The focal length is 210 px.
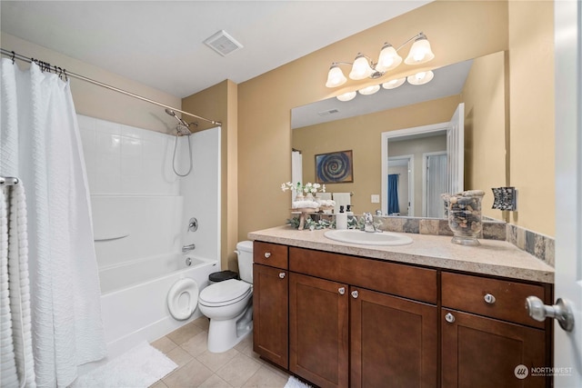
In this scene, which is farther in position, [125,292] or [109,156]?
[109,156]

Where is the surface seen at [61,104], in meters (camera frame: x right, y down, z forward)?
(-1.55, -0.61, 1.44)

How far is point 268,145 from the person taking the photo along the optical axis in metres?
2.14

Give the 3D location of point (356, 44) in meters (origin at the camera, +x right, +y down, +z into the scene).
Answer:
(0.51, -1.17, 1.67)

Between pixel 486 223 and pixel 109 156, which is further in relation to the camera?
pixel 109 156

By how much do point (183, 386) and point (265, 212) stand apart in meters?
1.40

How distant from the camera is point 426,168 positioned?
144cm

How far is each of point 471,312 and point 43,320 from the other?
215 cm

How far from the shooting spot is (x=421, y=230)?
143cm

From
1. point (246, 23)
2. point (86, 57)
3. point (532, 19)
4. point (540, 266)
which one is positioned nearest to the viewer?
point (540, 266)

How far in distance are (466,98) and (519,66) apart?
27 cm

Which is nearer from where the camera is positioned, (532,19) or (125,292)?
(532,19)

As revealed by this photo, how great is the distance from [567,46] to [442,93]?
1036 mm

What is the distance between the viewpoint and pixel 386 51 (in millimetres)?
1435

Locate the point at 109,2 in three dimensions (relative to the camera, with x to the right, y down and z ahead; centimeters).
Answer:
(-119, -125, 139)

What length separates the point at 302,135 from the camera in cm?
193

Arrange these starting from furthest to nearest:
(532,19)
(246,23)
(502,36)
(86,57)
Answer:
(86,57) > (246,23) > (502,36) > (532,19)

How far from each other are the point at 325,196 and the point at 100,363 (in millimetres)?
2033

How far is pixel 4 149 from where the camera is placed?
119cm

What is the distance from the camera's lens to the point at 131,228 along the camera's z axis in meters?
2.33

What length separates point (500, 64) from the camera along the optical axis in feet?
3.90

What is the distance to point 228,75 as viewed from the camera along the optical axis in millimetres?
2236

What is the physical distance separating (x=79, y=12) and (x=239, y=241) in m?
2.20
